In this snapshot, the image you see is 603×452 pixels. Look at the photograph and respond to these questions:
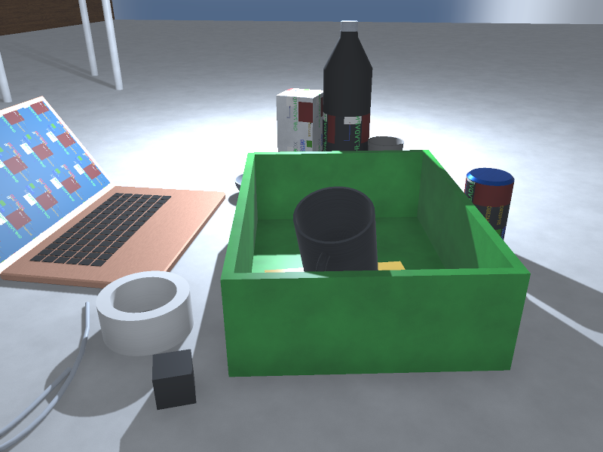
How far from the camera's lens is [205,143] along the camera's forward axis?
1.32 meters

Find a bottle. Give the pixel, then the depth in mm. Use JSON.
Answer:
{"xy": [347, 93], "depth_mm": 910}

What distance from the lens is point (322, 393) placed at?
527mm

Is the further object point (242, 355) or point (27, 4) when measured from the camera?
point (27, 4)

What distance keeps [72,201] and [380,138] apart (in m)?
0.56

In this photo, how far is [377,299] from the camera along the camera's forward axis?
0.51 m

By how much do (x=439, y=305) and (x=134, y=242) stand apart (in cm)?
49.2

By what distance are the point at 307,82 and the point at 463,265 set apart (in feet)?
5.10

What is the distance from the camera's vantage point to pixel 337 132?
3.099 ft

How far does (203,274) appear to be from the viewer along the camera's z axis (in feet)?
2.43

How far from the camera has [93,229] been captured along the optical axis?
2.773 feet

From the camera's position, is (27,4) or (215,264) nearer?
(215,264)

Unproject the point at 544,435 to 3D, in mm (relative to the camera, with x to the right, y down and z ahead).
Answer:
(223, 192, 478)

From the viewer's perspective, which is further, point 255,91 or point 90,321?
point 255,91

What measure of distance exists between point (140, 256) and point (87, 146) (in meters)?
0.67

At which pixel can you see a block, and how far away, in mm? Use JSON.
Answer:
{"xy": [173, 379], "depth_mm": 498}

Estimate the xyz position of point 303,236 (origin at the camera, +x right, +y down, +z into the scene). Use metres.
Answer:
(0.002, 0.011, 0.542)

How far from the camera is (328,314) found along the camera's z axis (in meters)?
0.52

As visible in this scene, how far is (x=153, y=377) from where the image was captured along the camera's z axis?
495 millimetres
